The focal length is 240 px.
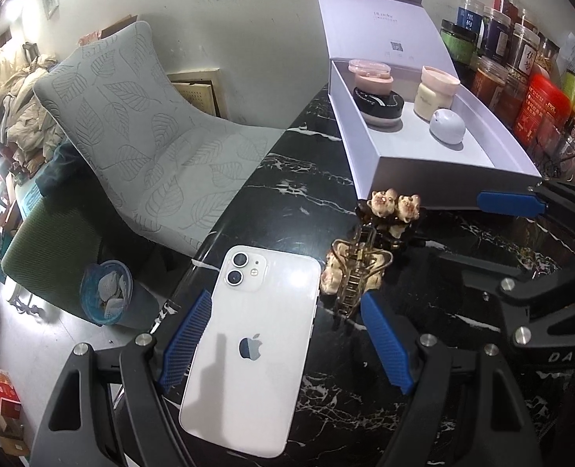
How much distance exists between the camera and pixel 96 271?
695 millimetres

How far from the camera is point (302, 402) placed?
0.127 metres

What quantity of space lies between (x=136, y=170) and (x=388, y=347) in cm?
68.5

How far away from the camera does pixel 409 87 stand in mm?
290

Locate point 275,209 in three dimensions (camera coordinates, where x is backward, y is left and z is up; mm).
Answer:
(-207, 10, 21)

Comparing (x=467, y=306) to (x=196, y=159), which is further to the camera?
(x=196, y=159)

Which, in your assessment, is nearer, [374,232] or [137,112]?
[374,232]

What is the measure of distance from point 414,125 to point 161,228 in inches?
22.99

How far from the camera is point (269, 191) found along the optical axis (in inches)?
8.58

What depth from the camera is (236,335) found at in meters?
0.145

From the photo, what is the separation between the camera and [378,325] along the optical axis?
9.2cm

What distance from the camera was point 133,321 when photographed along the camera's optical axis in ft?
2.354

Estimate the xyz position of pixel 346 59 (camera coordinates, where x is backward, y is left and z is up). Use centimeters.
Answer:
(-26.7, -8.4, 24.4)

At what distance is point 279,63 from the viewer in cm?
57.1

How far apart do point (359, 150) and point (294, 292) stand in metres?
0.134

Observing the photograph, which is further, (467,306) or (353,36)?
(353,36)

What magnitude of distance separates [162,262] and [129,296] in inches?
11.60
